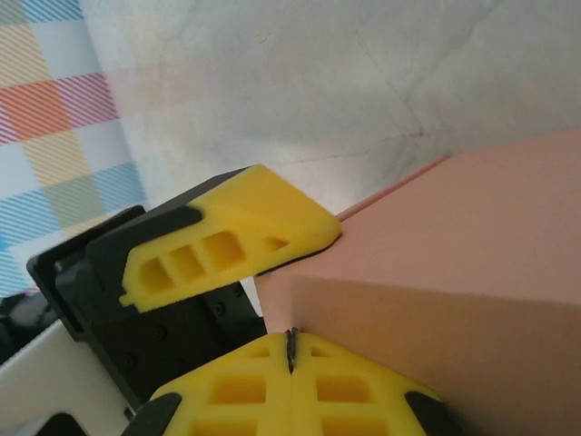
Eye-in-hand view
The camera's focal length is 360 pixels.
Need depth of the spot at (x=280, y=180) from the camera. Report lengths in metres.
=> Roughly 0.113 m.
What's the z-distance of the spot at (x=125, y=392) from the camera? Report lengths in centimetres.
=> The camera is 12.3 cm from the spot at (x=125, y=392).
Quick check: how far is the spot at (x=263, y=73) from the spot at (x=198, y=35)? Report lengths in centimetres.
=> I get 9.6 cm.
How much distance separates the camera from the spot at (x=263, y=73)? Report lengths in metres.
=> 0.241 m.
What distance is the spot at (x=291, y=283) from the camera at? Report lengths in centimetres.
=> About 9.2 cm from the camera.
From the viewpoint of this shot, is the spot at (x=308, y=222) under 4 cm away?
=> No
